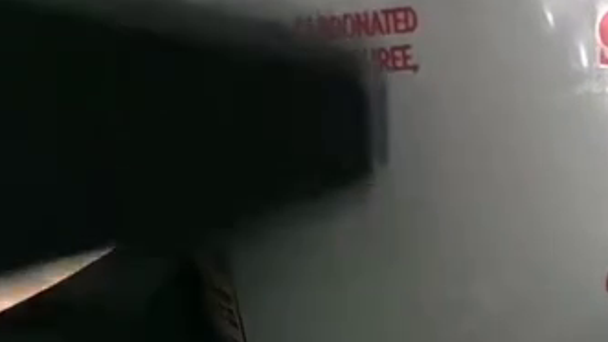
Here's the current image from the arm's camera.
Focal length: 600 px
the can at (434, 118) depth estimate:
5.9 centimetres
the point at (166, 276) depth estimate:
7.6 centimetres
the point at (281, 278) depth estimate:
7.0 centimetres
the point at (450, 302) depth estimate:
6.4 centimetres
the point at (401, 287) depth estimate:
6.5 centimetres
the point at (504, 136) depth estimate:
6.0 centimetres
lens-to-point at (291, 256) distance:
6.8 centimetres
